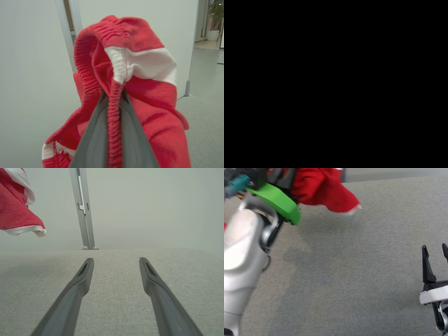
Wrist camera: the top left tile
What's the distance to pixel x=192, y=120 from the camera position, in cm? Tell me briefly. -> The estimated depth of pixel x=192, y=120 from the camera is 46.4 cm.
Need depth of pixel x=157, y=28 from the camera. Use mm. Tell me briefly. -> Along the camera's viewing axis, pixel x=157, y=28 is 720 mm out.
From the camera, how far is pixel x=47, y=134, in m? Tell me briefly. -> In camera coordinates, pixel x=47, y=134 has a depth of 0.557 m.
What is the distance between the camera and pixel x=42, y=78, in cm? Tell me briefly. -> The z-distance from the camera to pixel x=42, y=78 is 48.0 cm.
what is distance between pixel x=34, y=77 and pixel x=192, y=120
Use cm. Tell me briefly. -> Pixel x=192, y=120 lies at a distance from pixel x=34, y=77 of about 67.1 cm.
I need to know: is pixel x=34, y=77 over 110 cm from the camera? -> no
